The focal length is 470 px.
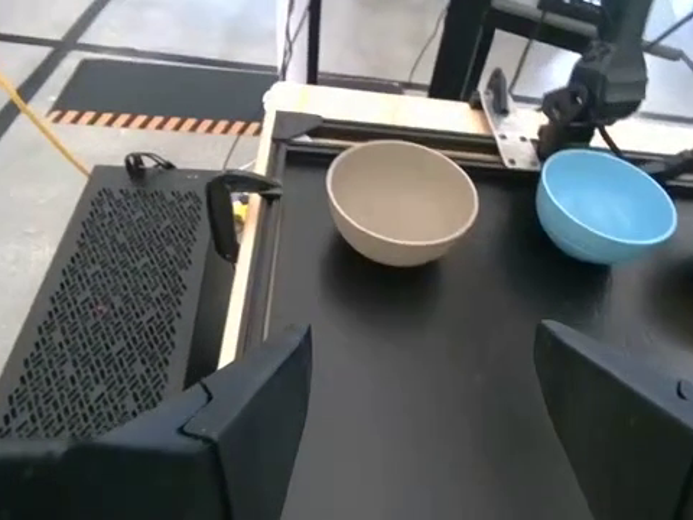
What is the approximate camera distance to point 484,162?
0.59 m

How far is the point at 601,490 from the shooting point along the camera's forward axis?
77mm

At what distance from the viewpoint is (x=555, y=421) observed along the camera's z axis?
9.3 cm

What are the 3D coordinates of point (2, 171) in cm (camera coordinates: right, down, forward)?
(-119.0, -30.8, 171.1)

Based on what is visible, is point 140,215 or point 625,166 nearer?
point 625,166

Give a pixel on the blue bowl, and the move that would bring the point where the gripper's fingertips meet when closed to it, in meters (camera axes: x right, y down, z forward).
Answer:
(607,205), offset (0.290, -0.084, 0.421)

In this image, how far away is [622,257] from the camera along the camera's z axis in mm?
459

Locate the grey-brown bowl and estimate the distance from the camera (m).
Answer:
(402, 200), 0.510 m

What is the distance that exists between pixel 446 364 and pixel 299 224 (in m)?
0.21

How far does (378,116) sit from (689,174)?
46.3cm

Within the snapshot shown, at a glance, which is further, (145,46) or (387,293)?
(145,46)

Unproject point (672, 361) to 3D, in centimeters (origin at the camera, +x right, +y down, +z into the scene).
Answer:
(32.3, 10.1, 43.4)

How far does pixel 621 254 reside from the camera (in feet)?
1.48

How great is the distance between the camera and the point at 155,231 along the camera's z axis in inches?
33.22

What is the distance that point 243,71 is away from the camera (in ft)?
7.61

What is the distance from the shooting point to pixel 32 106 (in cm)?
196.3

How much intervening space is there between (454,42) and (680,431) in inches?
40.22

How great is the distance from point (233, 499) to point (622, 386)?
0.06 meters

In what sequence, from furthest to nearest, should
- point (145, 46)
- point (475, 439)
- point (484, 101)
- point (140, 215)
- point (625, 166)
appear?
point (145, 46)
point (140, 215)
point (484, 101)
point (625, 166)
point (475, 439)
